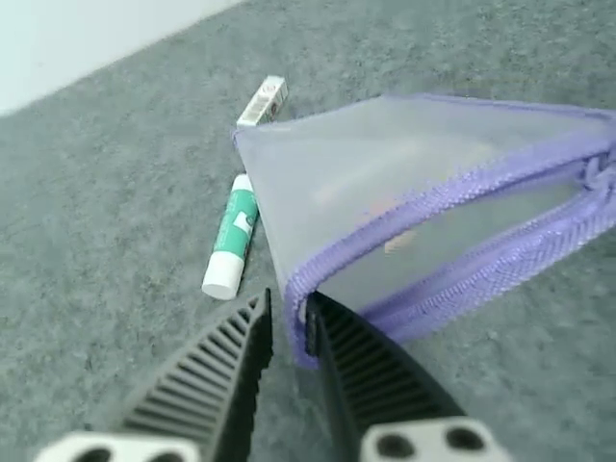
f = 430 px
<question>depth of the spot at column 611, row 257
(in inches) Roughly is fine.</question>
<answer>Approx. 9 in</answer>
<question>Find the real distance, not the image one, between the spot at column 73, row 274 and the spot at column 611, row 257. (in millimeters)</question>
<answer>Approx. 314 mm</answer>
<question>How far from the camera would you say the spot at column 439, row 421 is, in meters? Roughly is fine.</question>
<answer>Approx. 0.08 m</answer>
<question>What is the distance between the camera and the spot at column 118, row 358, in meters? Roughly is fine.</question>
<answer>Approx. 0.24 m</answer>
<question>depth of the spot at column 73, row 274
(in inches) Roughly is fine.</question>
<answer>Approx. 11 in</answer>
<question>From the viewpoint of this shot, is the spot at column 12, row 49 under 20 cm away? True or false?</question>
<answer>False</answer>
